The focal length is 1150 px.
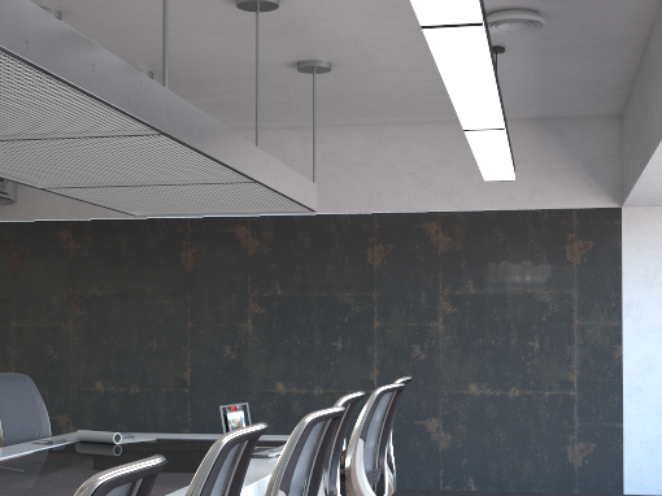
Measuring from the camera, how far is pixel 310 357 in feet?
35.1

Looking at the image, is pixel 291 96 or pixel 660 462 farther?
pixel 660 462

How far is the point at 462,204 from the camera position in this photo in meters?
10.5

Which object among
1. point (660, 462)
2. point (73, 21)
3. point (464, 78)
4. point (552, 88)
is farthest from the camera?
point (660, 462)

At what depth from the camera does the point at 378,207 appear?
420 inches

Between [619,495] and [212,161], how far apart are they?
18.9ft

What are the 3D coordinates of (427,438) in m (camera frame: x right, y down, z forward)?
(0.88, 1.74, 10.44)

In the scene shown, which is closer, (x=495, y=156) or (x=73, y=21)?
(x=495, y=156)

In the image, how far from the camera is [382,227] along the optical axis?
10.7m

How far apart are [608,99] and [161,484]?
5.87 m

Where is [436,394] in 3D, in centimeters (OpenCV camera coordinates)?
(96, 133, 1046)

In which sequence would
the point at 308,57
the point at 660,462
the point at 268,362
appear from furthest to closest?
the point at 268,362 > the point at 660,462 > the point at 308,57

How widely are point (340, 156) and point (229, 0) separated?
4.15 m

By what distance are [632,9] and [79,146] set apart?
3.48 meters

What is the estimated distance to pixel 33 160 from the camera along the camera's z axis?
588cm

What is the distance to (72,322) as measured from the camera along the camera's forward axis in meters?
11.2

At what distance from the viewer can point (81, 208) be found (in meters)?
11.2

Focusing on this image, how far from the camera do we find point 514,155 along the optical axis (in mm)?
10485

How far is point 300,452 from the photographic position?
13.1 ft

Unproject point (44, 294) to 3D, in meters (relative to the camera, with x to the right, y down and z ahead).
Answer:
(-2.80, 0.45, 11.23)

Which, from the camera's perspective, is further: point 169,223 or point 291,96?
point 169,223

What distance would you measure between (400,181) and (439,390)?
1953mm

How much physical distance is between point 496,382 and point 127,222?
151 inches
